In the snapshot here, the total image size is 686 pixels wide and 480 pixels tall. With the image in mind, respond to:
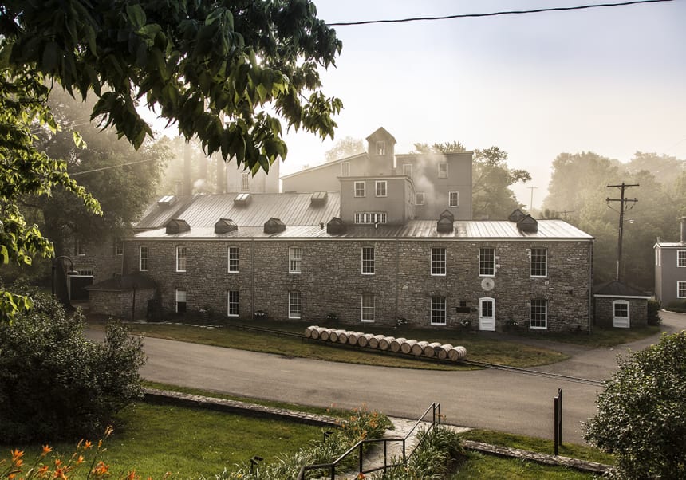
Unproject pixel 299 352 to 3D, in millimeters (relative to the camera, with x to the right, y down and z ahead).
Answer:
(-2134, 5541, 23500)

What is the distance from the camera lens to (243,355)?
22.8 meters

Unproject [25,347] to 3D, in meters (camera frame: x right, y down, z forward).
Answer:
(-7.71, 2.60, 11.62)

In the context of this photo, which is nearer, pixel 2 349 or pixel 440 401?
pixel 2 349

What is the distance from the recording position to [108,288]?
1268 inches

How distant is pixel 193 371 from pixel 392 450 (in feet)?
35.5

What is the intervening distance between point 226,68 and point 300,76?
5239mm

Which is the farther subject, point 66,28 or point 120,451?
point 120,451

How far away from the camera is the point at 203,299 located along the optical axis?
33719 millimetres

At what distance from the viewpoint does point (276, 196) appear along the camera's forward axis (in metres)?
40.0

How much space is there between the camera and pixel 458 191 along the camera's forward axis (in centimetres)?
4606

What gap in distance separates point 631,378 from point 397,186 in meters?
25.0

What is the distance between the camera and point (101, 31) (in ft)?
8.98

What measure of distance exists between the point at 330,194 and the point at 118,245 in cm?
1717

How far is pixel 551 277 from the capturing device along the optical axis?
27.7 meters

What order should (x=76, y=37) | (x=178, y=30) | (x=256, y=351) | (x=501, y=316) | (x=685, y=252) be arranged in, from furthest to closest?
(x=685, y=252) → (x=501, y=316) → (x=256, y=351) → (x=178, y=30) → (x=76, y=37)

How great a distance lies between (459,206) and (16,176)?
42.4 metres

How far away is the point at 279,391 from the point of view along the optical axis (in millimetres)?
16797

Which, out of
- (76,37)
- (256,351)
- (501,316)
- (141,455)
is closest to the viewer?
(76,37)

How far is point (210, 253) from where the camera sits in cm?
3378

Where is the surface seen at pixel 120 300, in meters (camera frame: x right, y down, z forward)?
(-14.86, 4.03, 32.03)

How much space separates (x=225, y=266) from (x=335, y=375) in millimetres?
16498

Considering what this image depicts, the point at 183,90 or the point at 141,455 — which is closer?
the point at 183,90
